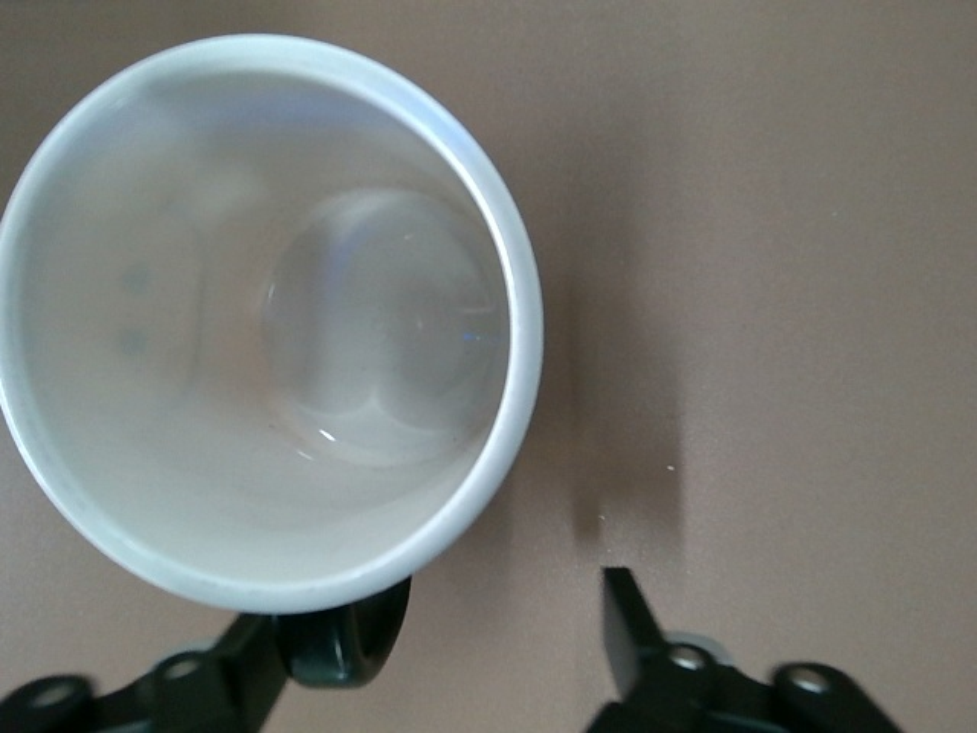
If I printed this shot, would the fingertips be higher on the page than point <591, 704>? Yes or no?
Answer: yes
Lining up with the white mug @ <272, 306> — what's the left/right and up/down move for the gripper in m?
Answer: left: 0.058 meters and up: 0.076 meters
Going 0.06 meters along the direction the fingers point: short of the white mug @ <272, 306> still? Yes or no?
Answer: no
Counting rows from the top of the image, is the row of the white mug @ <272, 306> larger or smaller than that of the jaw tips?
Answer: smaller
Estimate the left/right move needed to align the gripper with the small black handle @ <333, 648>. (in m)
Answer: left: 0.022 meters
